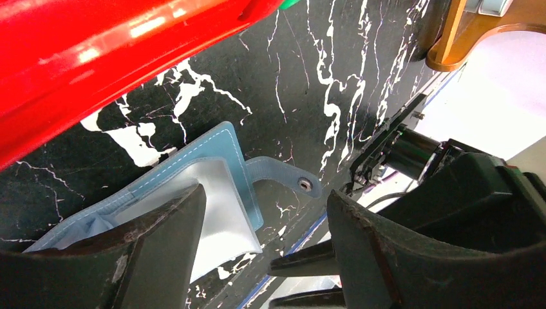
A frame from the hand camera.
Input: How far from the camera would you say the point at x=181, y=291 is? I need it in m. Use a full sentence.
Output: Along the camera's viewing axis, the point at x=181, y=291 is 0.113 metres out.
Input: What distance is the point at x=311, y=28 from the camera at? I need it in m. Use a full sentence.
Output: In camera coordinates, the point at x=311, y=28 has a depth of 0.171 metres.
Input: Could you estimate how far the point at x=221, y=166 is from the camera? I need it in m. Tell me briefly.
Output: The point at x=221, y=166 is at a depth of 0.156 metres.
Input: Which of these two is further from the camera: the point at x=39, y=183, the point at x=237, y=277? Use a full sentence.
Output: In this photo, of the point at x=39, y=183 and the point at x=237, y=277, the more distant one is the point at x=237, y=277.
